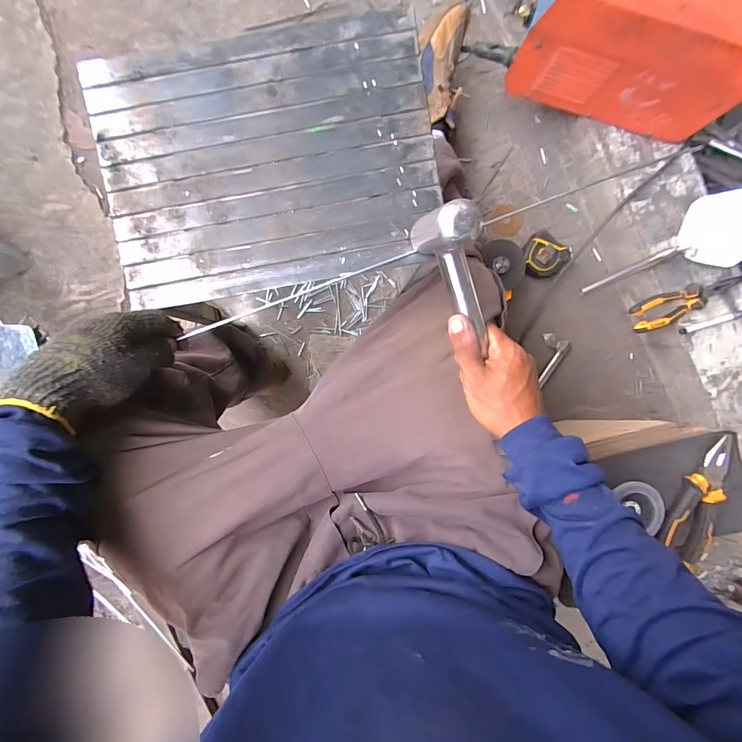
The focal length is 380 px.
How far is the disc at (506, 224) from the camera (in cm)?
76.4
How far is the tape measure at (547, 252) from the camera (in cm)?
75.5
